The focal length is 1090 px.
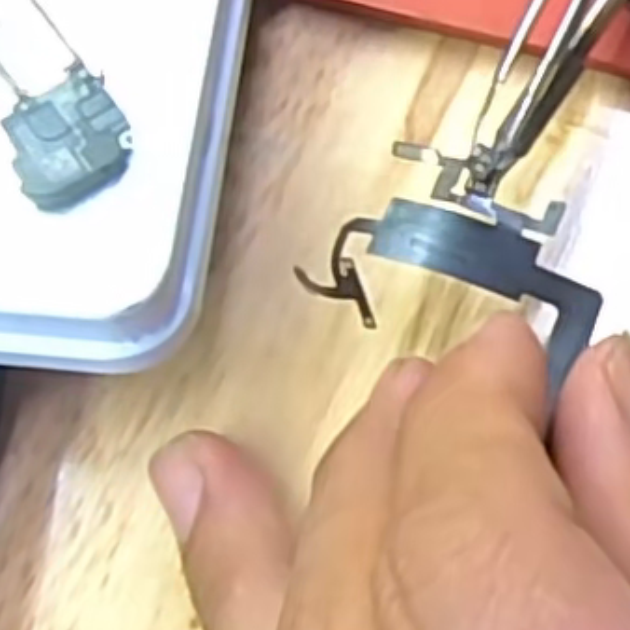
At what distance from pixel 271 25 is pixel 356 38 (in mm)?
14

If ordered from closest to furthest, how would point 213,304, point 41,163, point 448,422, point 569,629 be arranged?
point 569,629 < point 448,422 < point 41,163 < point 213,304

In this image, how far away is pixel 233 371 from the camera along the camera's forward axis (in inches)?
6.29

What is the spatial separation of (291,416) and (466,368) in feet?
0.151

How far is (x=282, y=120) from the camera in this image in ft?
0.556

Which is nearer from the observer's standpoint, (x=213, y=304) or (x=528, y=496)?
(x=528, y=496)

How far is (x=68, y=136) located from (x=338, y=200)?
0.137ft

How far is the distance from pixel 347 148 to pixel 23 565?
0.246 feet

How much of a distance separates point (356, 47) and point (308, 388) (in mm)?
55

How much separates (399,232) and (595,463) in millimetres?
41

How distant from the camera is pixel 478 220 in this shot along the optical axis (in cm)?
14.2

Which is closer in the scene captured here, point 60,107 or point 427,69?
point 60,107

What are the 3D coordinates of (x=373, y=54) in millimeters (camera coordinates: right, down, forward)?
(9, -41, 170)

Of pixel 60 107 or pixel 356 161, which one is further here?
pixel 356 161

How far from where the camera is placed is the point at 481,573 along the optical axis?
8.6 centimetres

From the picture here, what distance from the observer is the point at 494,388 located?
0.111 m

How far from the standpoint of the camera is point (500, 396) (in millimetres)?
109

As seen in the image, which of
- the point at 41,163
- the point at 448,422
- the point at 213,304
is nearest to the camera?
the point at 448,422

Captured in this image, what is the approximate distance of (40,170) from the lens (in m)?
0.141

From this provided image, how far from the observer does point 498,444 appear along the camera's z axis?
0.326 feet

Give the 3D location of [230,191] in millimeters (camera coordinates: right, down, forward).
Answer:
(-13, -19, 167)

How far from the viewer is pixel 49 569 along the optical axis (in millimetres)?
155

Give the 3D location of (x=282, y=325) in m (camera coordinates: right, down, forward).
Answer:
(-0.005, 0.001, 0.160)
